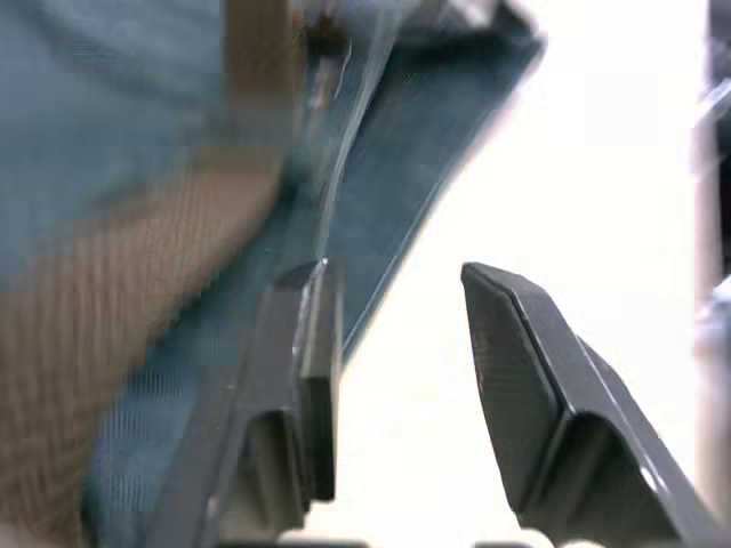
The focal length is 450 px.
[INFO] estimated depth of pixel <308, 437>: 6.2 centimetres
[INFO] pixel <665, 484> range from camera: 5.3 centimetres
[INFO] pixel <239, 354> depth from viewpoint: 6.4 centimetres
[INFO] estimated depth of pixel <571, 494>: 6.2 centimetres
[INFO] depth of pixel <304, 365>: 6.2 centimetres
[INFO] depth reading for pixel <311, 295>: 7.3 centimetres
